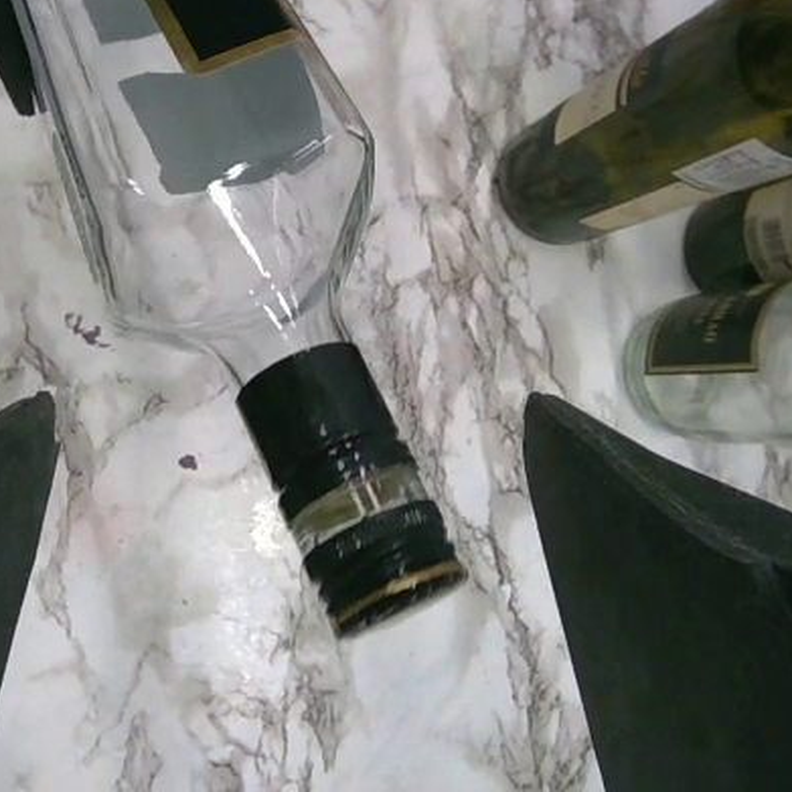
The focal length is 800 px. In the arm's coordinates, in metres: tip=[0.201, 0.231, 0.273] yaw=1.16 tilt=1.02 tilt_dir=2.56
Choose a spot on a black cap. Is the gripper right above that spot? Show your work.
Black cap: pixel (319, 418)
Spot straight below the gripper: (281, 415)
Gap right in the image ≈ 0.007 m
Gap up in the image ≈ 0.000 m
Image right, in the arm's axes = (cos(yaw), sin(yaw)) = (cos(1.16), sin(1.16)) = (0.399, 0.917)
Image up, in the arm's axes = (-sin(yaw), cos(yaw)) = (-0.917, 0.399)
Move = gap right × image right + gap up × image up = 0.007 × (0.399, 0.917) + 0.000 × (-0.917, 0.399) = (0.003, 0.006) m
New position = tip + move = (0.201, 0.231) + (0.003, 0.006) = (0.204, 0.237) m
Distance to move = √(0.003² + 0.006²) = 0.007 m
Lined up (within 0.02 m)? 0.007 < 0.02, so yes
